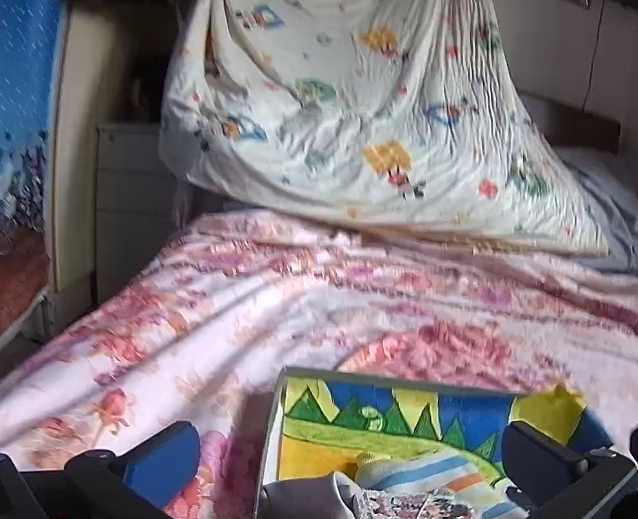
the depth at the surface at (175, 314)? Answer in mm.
Roughly 672 millimeters from the viewpoint.
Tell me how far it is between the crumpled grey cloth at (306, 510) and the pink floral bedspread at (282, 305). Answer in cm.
Estimated: 50.9 centimeters.
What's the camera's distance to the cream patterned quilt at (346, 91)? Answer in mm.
It's about 1434 millimeters away.
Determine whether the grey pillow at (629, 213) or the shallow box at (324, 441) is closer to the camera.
The nearer one is the shallow box.
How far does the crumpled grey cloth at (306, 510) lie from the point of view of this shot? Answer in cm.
The depth is 31.4 centimeters.
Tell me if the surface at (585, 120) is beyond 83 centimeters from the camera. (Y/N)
Y.
